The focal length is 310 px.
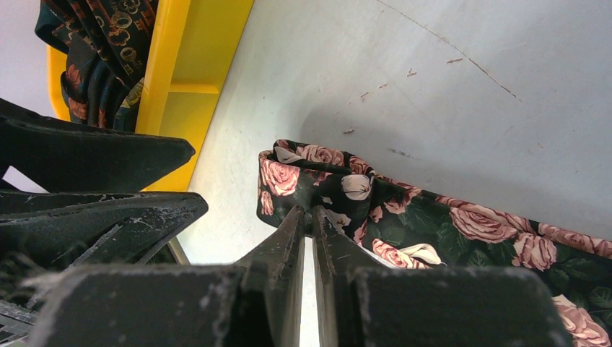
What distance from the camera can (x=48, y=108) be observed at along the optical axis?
18.98 inches

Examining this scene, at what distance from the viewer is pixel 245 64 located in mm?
220

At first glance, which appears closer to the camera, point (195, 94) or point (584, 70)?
point (584, 70)

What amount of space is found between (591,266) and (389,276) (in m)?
0.108

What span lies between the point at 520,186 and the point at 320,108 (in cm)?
10.7

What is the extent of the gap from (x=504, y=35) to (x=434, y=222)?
0.078 metres

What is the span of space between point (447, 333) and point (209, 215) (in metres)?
0.282

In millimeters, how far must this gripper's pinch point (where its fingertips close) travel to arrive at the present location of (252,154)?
97

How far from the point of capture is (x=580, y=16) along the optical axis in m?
0.103

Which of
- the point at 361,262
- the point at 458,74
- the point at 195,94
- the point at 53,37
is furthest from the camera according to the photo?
the point at 53,37

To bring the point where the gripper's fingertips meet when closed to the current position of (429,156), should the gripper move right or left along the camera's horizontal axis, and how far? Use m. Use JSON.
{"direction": "right", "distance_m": 0.057}

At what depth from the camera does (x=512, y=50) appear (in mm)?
117

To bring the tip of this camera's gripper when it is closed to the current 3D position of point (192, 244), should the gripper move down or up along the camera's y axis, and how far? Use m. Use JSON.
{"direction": "down", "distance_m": 0.056}

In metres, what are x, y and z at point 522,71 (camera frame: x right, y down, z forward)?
(0.080, -0.038, 0.116)

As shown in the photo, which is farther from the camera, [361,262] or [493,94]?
[493,94]

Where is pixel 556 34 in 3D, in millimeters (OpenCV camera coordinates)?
(87, -49, 108)

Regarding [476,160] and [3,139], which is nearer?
[476,160]

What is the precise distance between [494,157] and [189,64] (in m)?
0.181

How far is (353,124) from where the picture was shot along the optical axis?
169mm

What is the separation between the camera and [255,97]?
0.219 m

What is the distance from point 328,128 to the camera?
0.181 meters

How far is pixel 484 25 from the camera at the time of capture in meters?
0.121

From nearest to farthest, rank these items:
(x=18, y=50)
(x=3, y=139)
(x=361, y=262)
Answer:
1. (x=361, y=262)
2. (x=3, y=139)
3. (x=18, y=50)

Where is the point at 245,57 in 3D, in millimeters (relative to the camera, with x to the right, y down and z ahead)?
(-44, -82, 218)

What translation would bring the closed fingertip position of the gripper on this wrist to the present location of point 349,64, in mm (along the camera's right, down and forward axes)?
(22, -76, 15)

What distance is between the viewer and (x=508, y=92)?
0.120m

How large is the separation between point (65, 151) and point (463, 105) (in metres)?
0.201
